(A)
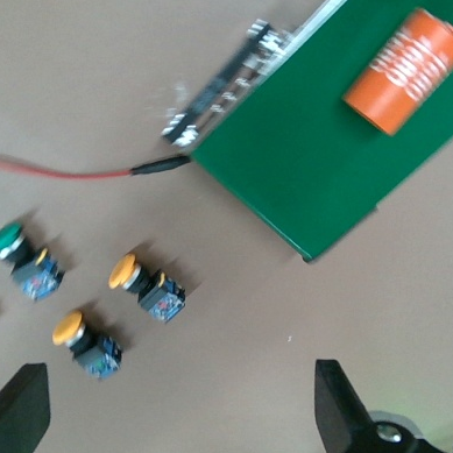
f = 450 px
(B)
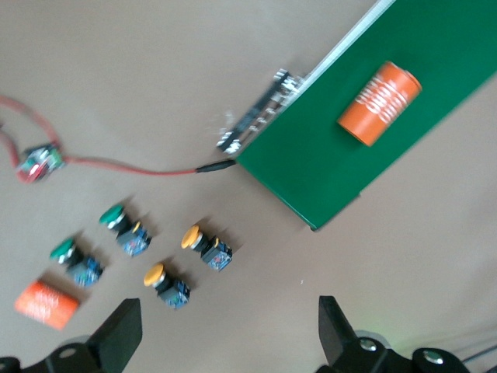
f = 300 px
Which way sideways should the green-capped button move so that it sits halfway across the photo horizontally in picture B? Right.
